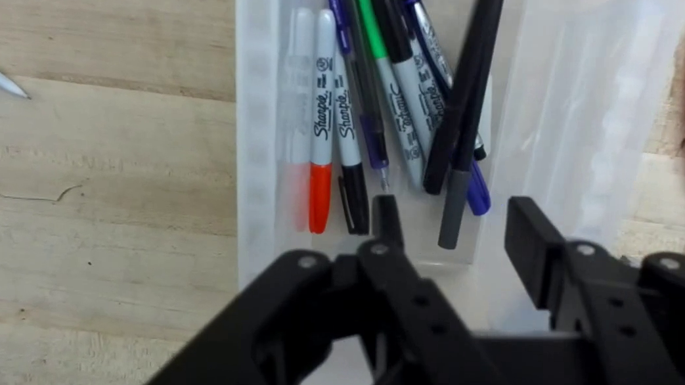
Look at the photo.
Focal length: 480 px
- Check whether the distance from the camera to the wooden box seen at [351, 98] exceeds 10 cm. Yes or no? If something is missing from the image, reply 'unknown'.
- unknown
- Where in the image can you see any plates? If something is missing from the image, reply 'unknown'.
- unknown
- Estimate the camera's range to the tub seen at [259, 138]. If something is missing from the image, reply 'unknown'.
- Close to 17.3 cm.
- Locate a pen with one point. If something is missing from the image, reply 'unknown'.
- [464, 79]
